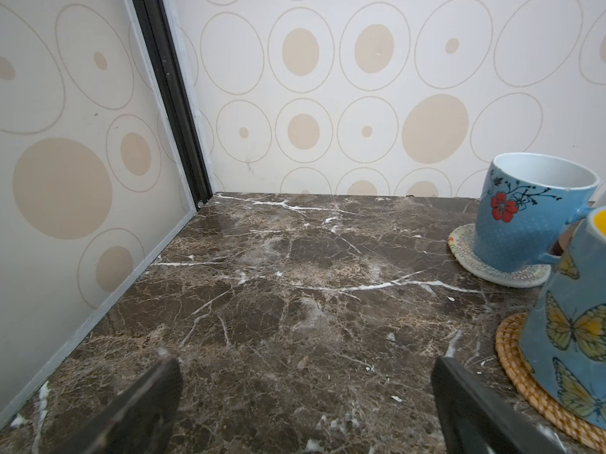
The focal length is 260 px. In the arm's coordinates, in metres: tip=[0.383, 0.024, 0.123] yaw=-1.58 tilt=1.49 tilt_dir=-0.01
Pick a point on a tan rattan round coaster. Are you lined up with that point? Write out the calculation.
Tan rattan round coaster: at (514, 365)
Where the gripper would land if it went straight down: below the picture
Offset right in the picture ≈ 0.164 m
Offset up in the picture ≈ 0.064 m
Picture right, in the arm's axes = (cos(yaw), sin(yaw)) = (cos(-1.58), sin(-1.58)) = (-0.009, -1.000)
Picture up, in the arm's axes = (-sin(yaw), cos(yaw)) = (1.000, -0.009)
Move = offset right × picture right + offset up × picture up = 0.164 × (-0.009, -1.000) + 0.064 × (1.000, -0.009) = (0.063, -0.165) m
Target = tip + move = (0.383, 0.024) + (0.063, -0.165) = (0.446, -0.141) m
Length of the move = √(0.063² + (-0.165)²) = 0.177 m
Lined up (within 0.02 m)? 0.177 ≥ 0.02, so no
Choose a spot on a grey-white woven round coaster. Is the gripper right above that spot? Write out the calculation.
Grey-white woven round coaster: at (463, 252)
Where the gripper would land if it went straight down: below the picture
Offset right in the picture ≈ 0.191 m
Offset up in the picture ≈ 0.195 m
Picture right, in the arm's axes = (cos(yaw), sin(yaw)) = (cos(-1.58), sin(-1.58)) = (-0.009, -1.000)
Picture up, in the arm's axes = (-sin(yaw), cos(yaw)) = (1.000, -0.009)
Move = offset right × picture right + offset up × picture up = 0.191 × (-0.009, -1.000) + 0.195 × (1.000, -0.009) = (0.193, -0.193) m
Target = tip + move = (0.383, 0.024) + (0.193, -0.193) = (0.576, -0.169) m
Length of the move = √(0.193² + (-0.193)²) = 0.273 m
Lined up (within 0.02 m)? 0.273 ≥ 0.02, so no
